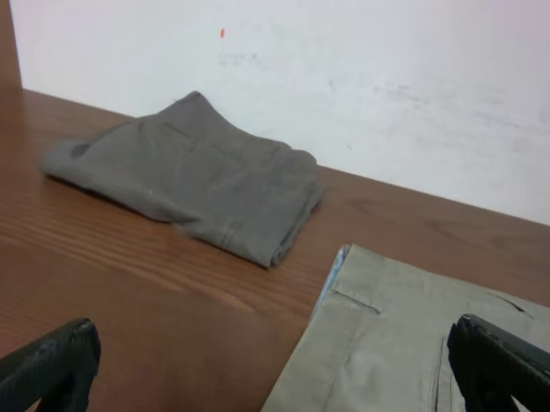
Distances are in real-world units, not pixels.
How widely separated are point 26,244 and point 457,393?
1.277 ft

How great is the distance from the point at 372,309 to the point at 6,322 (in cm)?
30.0

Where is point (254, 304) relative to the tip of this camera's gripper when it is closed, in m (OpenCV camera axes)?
(-0.017, 0.054, 0.234)

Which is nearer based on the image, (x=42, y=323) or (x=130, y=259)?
(x=42, y=323)

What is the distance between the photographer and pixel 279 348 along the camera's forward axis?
0.29m

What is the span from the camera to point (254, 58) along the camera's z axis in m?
0.55

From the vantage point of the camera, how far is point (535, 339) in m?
0.36

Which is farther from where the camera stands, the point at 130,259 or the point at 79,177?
the point at 79,177

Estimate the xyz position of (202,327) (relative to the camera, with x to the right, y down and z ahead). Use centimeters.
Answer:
(-5.8, 9.8, 29.7)

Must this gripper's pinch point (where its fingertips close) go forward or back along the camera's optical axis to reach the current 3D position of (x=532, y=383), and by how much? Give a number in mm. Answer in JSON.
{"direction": "back", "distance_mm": 28}

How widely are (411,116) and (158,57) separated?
1.289ft

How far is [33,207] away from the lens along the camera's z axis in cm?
38.1

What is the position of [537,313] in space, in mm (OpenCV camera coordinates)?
(286, 116, 400)

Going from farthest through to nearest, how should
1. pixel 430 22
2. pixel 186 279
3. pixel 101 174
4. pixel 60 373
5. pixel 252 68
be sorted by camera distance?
pixel 252 68, pixel 430 22, pixel 101 174, pixel 186 279, pixel 60 373

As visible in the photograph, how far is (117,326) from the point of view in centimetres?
28.2

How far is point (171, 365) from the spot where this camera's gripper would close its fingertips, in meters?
0.20

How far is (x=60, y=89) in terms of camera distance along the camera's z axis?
0.63 metres

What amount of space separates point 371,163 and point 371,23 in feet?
0.66

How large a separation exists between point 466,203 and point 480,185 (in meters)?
0.04

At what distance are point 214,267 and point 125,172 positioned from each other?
14.6 cm

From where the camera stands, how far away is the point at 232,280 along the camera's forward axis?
13.73 inches

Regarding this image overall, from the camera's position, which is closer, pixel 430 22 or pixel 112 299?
pixel 112 299

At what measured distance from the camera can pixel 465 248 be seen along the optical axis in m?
0.48

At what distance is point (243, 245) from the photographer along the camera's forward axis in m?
0.36

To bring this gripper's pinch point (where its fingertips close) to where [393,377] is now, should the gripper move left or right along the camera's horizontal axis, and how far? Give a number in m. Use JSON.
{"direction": "right", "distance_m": 0.095}

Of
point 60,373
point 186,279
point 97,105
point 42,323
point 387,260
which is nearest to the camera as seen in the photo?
point 60,373

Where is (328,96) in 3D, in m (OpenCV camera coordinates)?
(0.079, -0.163, 0.553)
